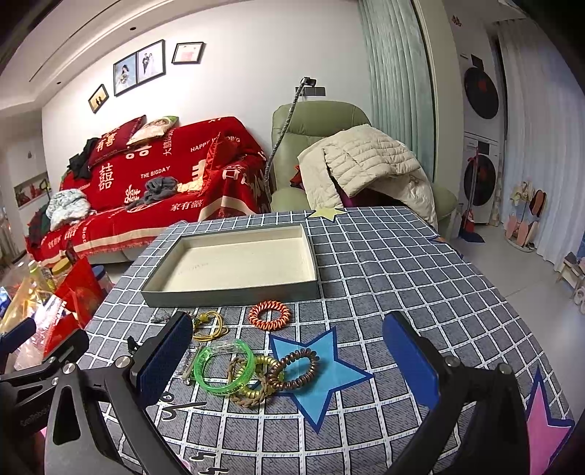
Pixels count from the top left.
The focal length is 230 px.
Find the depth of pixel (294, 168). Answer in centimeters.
Seen from the camera, pixel (294, 168) lies at a depth of 128.7 centimeters.

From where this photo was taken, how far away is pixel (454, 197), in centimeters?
The camera is separated from pixel (454, 197) by 93.2 centimeters.

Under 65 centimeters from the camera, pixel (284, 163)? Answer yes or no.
No

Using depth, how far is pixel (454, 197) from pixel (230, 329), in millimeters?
A string stretched from pixel (454, 197) to pixel (230, 329) would measure 1232 millimeters.

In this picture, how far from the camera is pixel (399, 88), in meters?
The range from the camera to pixel (399, 88) is 1.086 meters.

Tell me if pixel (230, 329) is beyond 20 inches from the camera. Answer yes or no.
No

